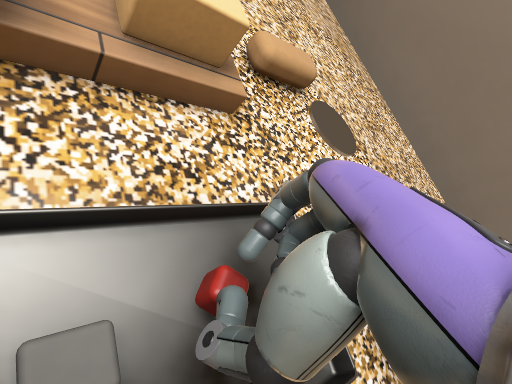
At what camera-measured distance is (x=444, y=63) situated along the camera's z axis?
719 mm

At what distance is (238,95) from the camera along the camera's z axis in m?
0.277

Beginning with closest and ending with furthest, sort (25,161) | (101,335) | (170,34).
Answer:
(101,335) → (25,161) → (170,34)

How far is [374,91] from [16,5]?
0.706 meters

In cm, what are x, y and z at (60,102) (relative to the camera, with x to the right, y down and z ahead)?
(-12.7, -5.8, 19.0)

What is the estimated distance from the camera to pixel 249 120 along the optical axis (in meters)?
0.317

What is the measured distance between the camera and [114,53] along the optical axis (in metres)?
0.201

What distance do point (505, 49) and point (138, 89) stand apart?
2.578 feet

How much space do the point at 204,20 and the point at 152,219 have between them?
157 millimetres

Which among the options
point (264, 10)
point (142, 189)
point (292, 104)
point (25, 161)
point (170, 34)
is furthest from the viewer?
point (264, 10)

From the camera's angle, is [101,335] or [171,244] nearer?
[101,335]

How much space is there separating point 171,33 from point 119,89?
0.059m

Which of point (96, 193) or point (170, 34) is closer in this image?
point (96, 193)

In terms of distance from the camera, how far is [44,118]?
17.9cm

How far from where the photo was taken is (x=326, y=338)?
3.19 inches

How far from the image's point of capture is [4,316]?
125 mm

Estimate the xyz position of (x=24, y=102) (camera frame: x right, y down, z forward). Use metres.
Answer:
(-0.139, -0.054, 0.176)

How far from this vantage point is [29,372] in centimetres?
11.2

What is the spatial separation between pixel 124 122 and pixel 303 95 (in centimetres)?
29.4

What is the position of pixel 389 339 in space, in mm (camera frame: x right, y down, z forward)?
(28, 31, 61)

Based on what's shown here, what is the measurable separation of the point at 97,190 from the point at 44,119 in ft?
0.178

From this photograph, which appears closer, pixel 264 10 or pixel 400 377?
pixel 400 377

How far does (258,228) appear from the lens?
166 millimetres
